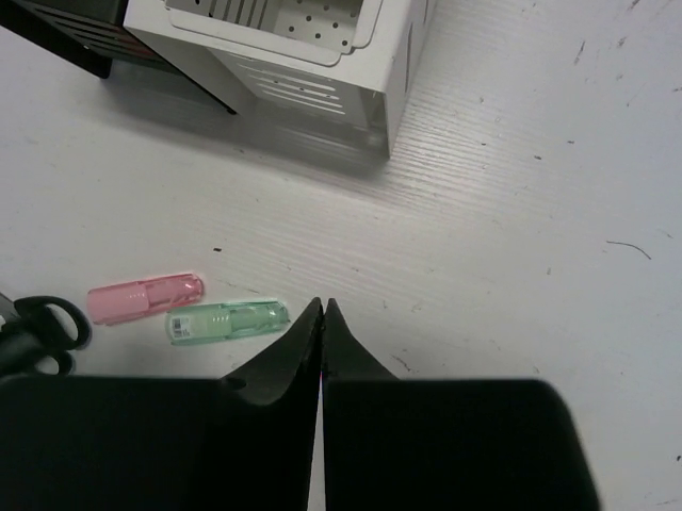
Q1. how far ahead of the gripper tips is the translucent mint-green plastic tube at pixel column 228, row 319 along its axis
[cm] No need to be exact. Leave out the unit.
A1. 7

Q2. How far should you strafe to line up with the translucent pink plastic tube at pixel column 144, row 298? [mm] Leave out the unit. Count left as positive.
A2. +134

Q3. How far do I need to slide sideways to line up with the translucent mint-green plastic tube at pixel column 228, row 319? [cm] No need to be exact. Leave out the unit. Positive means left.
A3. +7

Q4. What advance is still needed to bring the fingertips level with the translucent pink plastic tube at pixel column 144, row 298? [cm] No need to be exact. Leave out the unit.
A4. 8

